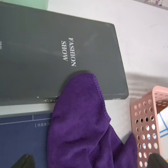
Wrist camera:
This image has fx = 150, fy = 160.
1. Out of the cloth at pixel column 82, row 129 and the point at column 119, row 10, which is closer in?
cloth at pixel column 82, row 129
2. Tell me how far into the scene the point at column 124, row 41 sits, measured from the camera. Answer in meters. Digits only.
0.420
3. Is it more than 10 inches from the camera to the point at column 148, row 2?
yes
